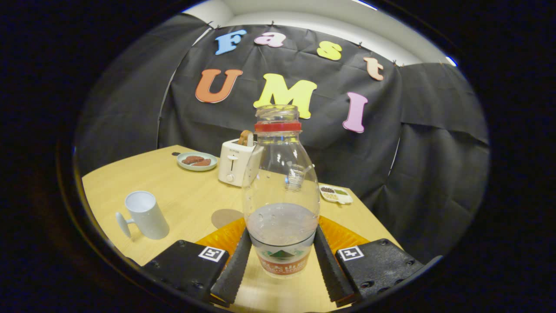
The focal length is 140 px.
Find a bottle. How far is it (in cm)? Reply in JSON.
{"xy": [281, 191], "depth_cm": 8.8}
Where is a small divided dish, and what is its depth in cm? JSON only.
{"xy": [335, 194], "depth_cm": 58.2}
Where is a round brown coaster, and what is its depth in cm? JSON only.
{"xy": [226, 217], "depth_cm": 32.7}
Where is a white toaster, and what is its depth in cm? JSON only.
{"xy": [234, 163], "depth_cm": 46.8}
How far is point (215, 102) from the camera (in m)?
0.762
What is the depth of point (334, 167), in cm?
84.2
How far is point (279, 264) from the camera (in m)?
0.101
